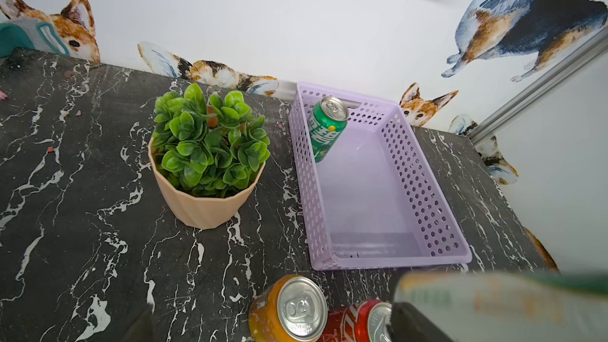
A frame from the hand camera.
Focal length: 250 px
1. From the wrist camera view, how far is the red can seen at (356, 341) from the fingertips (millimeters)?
217
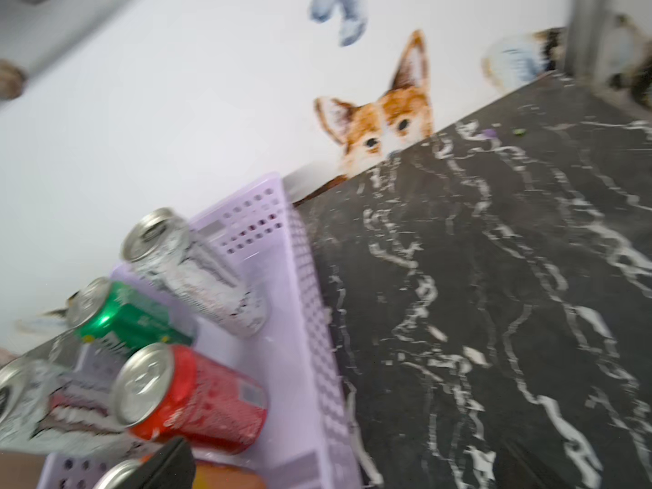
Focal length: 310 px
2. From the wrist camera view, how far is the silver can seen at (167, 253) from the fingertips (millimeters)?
222
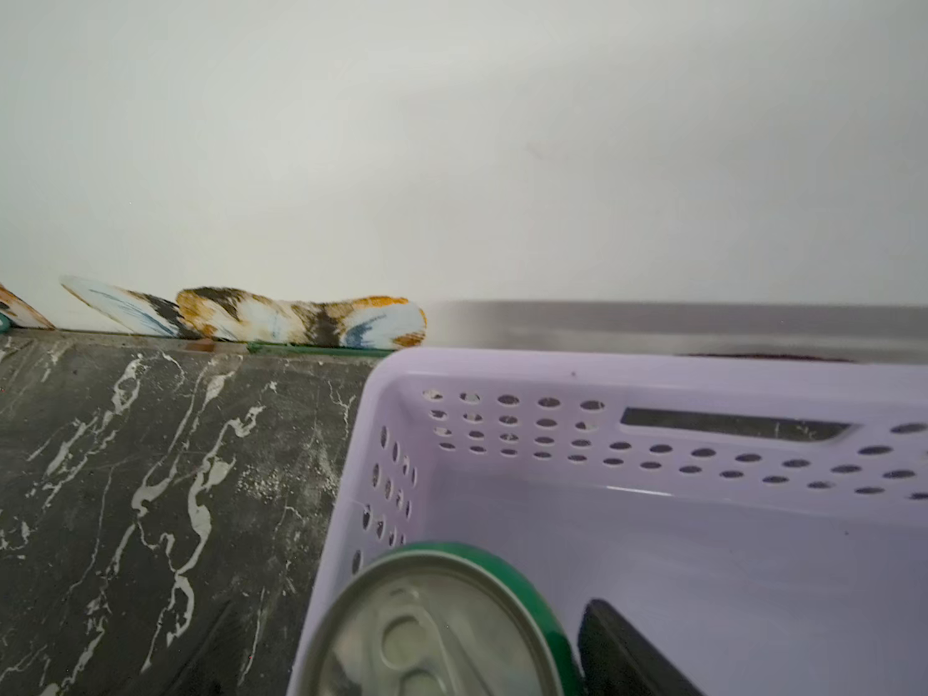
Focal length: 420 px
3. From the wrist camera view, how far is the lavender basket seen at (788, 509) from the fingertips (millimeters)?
186
